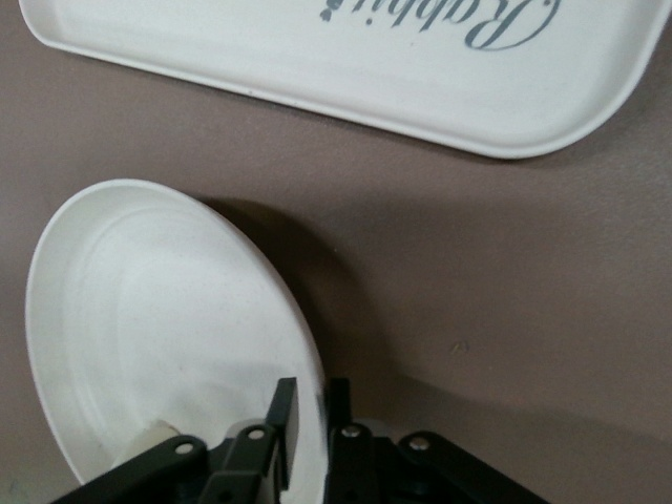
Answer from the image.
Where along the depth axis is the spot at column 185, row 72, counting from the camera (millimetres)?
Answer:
Around 191mm.
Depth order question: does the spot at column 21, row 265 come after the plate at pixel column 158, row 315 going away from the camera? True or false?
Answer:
True.
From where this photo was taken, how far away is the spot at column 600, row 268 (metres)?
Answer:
Somewhere near 0.141m.
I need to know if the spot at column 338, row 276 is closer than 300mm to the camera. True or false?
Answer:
True.
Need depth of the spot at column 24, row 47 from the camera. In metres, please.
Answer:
I'd estimate 0.247m.
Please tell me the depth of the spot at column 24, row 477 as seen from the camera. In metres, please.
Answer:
Maybe 0.308m.
